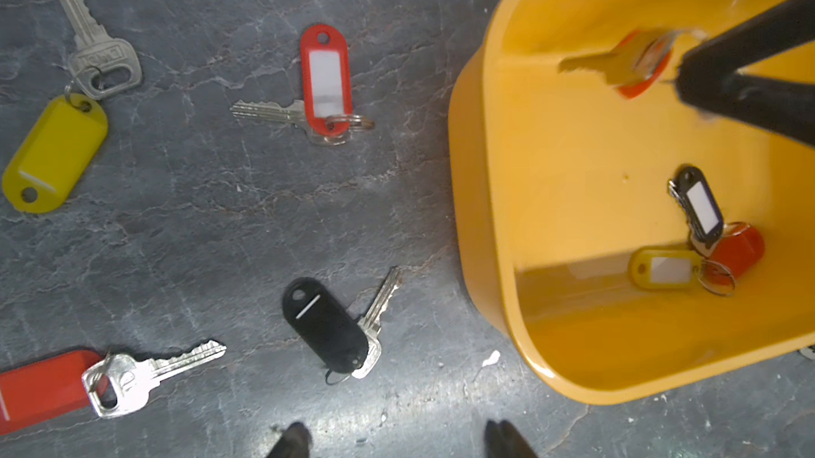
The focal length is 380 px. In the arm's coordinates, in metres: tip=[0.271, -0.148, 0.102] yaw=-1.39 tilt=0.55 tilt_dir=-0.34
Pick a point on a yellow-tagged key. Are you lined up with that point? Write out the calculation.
Yellow-tagged key: at (664, 267)
Spot straight below the gripper: (342, 334)
Error right in the image ≈ 0.192 m
Error up in the image ≈ 0.023 m
Image right, in the arm's axes = (cos(yaw), sin(yaw)) = (cos(-1.39), sin(-1.39)) = (0.180, -0.984)
Image up, in the arm's axes = (-sin(yaw), cos(yaw)) = (0.984, 0.180)
Move = error right · image right + error up · image up = 0.192 · (0.180, -0.984) + 0.023 · (0.984, 0.180) = (0.057, -0.185) m
Target = tip + move = (0.271, -0.148) + (0.057, -0.185) = (0.328, -0.333) m
Distance to move = √(0.057² + (-0.185)²) = 0.194 m
Lined up (within 0.02 m)? 0.194 ≥ 0.02, so no
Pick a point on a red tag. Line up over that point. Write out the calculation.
Red tag: at (738, 249)
Spot straight below the gripper: (342, 334)
Error right in the image ≈ 0.253 m
Error up in the image ≈ 0.032 m
Image right, in the arm's axes = (cos(yaw), sin(yaw)) = (cos(-1.39), sin(-1.39)) = (0.180, -0.984)
Image up, in the arm's axes = (-sin(yaw), cos(yaw)) = (0.984, 0.180)
Move = error right · image right + error up · image up = 0.253 · (0.180, -0.984) + 0.032 · (0.984, 0.180) = (0.077, -0.243) m
Target = tip + move = (0.271, -0.148) + (0.077, -0.243) = (0.348, -0.391) m
Distance to move = √(0.077² + (-0.243)²) = 0.255 m
Already lined up (within 0.02 m)? 0.255 ≥ 0.02, so no
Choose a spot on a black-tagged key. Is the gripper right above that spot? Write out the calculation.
Black-tagged key: at (700, 206)
Spot straight below the gripper: (342, 334)
Error right in the image ≈ 0.220 m
Error up in the image ≈ 0.057 m
Image right, in the arm's axes = (cos(yaw), sin(yaw)) = (cos(-1.39), sin(-1.39)) = (0.180, -0.984)
Image up, in the arm's axes = (-sin(yaw), cos(yaw)) = (0.984, 0.180)
Move = error right · image right + error up · image up = 0.220 · (0.180, -0.984) + 0.057 · (0.984, 0.180) = (0.096, -0.206) m
Target = tip + move = (0.271, -0.148) + (0.096, -0.206) = (0.367, -0.354) m
Distance to move = √(0.096² + (-0.206)²) = 0.227 m
Lined up (within 0.02 m)? 0.227 ≥ 0.02, so no
